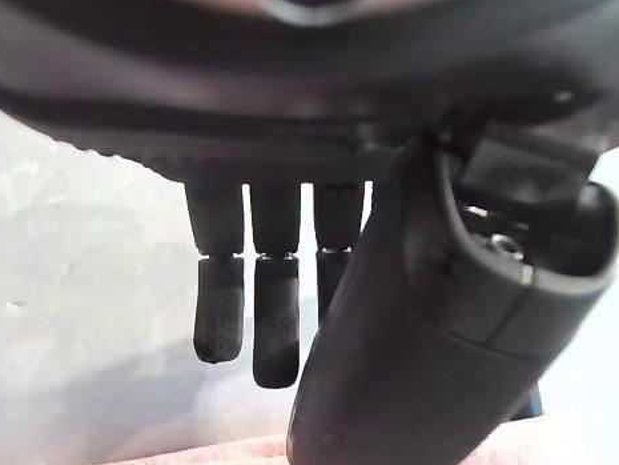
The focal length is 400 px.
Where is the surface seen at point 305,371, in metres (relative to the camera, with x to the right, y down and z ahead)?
(-0.001, 0.027, 0.076)

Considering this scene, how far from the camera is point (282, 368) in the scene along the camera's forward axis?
0.425ft

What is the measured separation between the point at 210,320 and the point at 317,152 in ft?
0.31

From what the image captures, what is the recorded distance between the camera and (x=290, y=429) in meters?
0.08

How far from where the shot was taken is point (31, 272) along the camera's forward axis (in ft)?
0.64

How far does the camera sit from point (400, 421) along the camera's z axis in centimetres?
6.0

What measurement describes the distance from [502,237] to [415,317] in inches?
0.62

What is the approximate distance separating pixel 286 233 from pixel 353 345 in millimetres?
77

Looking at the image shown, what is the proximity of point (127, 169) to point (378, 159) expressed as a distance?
187 mm

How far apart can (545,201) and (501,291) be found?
0.053 ft

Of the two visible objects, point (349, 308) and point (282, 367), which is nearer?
point (349, 308)

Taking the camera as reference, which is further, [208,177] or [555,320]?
[208,177]

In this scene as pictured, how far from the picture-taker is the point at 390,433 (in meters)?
0.06

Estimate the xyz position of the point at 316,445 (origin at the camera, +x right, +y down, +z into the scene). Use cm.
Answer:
(0.1, 4.0, 7.2)

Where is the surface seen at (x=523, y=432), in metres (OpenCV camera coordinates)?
(0.092, 0.086, 0.165)

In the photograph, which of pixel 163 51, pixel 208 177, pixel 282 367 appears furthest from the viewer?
pixel 282 367

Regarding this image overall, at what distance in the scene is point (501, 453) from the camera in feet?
0.53

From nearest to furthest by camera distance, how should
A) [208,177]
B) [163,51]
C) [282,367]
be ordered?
[163,51] < [208,177] < [282,367]

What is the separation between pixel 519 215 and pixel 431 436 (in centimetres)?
3.6

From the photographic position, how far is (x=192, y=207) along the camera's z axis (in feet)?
0.44

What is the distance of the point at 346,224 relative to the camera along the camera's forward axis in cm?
13.5

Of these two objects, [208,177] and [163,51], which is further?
[208,177]

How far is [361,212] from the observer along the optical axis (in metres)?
0.13
